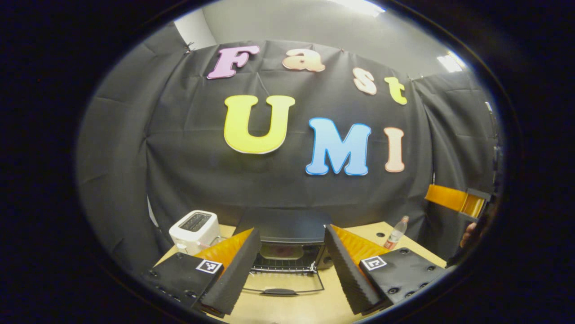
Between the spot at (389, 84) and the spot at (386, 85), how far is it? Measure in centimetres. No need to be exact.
4 centimeters
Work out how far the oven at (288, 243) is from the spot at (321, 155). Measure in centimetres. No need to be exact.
48 centimeters
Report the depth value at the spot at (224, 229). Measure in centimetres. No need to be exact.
64 centimeters
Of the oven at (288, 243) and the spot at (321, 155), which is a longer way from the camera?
the spot at (321, 155)
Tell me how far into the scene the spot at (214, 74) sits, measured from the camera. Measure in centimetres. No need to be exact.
61 centimeters
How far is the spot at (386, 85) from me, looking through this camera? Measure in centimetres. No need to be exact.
64 centimeters
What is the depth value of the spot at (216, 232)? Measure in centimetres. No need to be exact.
46 centimeters
